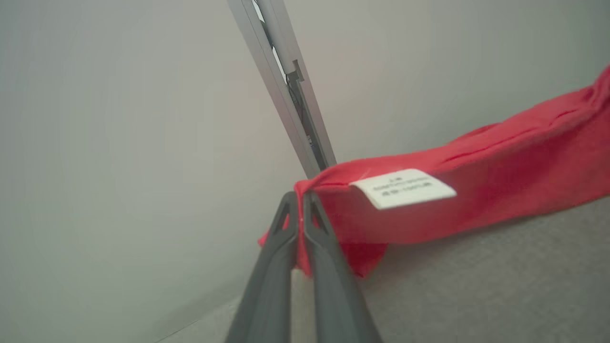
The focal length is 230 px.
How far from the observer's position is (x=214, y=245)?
0.446 metres

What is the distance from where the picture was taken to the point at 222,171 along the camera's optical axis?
0.388 metres

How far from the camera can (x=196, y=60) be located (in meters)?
0.312

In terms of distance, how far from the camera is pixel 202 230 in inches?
16.70

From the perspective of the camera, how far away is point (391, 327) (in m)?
0.169

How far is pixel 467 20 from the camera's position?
16.06 inches

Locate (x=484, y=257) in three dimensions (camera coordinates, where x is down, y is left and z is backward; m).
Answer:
(0.073, -0.146, -0.184)

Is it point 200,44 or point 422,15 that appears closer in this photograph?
point 200,44

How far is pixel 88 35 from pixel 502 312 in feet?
1.547

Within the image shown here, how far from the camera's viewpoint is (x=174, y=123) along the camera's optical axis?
1.100ft

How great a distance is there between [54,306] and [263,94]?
0.536 meters

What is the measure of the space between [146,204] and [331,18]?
40.7 cm

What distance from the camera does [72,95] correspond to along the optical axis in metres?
0.284

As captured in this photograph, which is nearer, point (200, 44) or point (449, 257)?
point (449, 257)

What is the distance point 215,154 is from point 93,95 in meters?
0.168

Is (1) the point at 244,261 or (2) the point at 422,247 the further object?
(1) the point at 244,261

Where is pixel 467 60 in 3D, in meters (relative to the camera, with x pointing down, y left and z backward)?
(-0.203, -0.316, -0.443)

